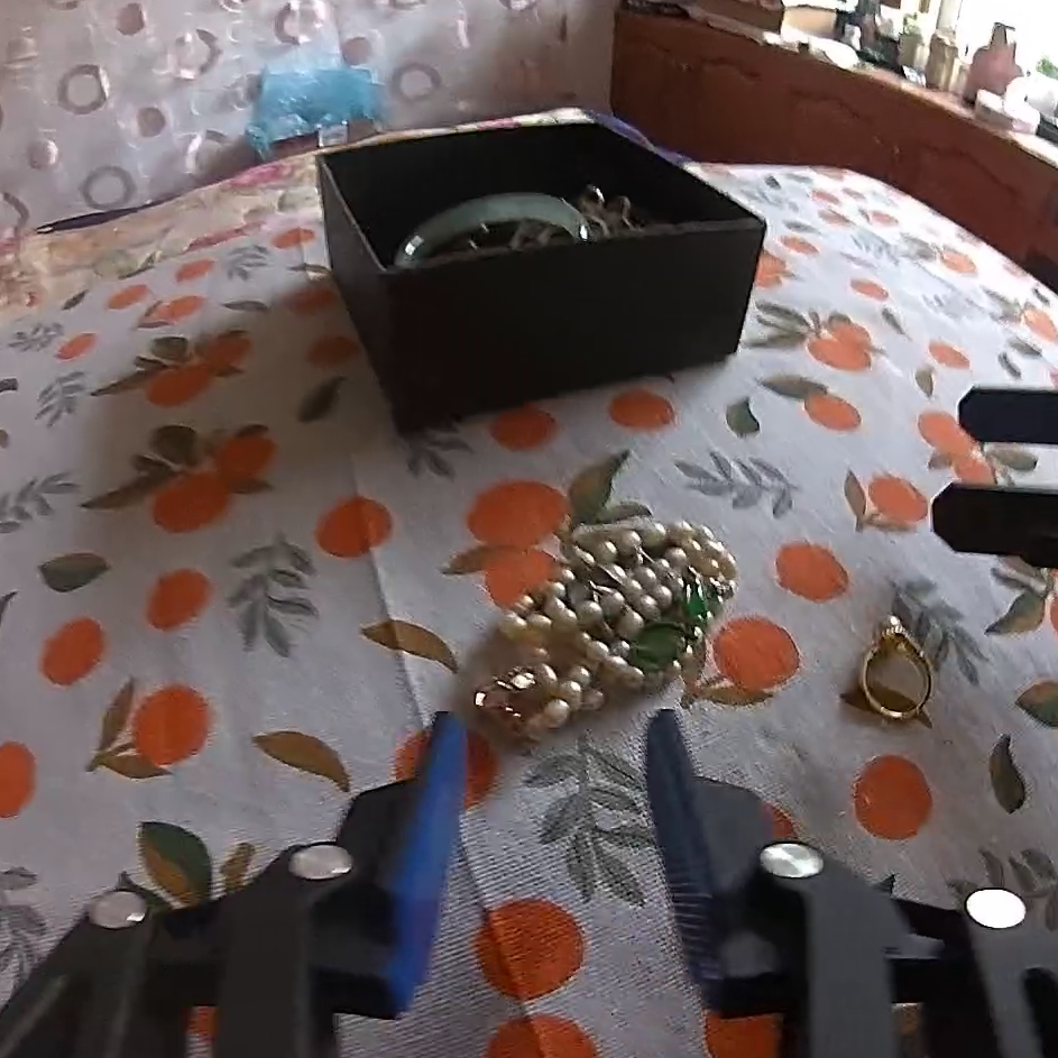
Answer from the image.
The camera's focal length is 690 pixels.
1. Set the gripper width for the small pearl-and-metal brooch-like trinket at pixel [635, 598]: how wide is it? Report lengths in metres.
0.037 m.
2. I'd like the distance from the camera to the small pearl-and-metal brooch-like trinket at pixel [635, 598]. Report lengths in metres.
0.160 m.
